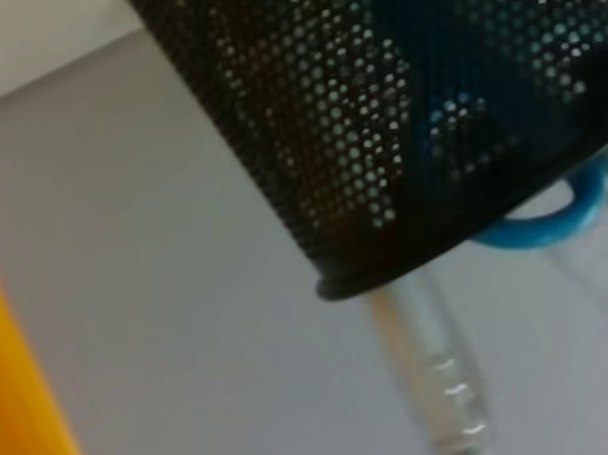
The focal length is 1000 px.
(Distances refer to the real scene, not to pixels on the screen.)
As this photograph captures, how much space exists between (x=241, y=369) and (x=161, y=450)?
4.3 cm

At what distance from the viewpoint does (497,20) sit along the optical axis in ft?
0.496

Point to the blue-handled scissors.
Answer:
(572, 210)

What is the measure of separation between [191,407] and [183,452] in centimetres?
1.6

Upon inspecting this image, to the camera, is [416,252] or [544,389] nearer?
[416,252]

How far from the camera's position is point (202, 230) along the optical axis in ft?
1.320

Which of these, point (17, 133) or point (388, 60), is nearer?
point (388, 60)

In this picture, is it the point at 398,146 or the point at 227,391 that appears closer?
the point at 398,146

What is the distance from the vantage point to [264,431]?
1.272 ft

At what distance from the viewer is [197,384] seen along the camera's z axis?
1.253 ft

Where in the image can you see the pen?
(443, 394)

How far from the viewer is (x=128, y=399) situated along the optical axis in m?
0.371

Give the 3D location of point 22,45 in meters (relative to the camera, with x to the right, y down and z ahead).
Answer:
(-0.092, -0.060, 0.330)

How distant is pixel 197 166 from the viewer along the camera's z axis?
1.348ft

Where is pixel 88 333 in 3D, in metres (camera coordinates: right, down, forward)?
(-0.079, 0.039, 0.371)

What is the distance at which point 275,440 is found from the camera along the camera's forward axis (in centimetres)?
38.9

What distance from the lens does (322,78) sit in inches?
6.23

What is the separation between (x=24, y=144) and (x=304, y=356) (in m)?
0.136

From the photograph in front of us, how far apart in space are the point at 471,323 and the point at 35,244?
0.632ft
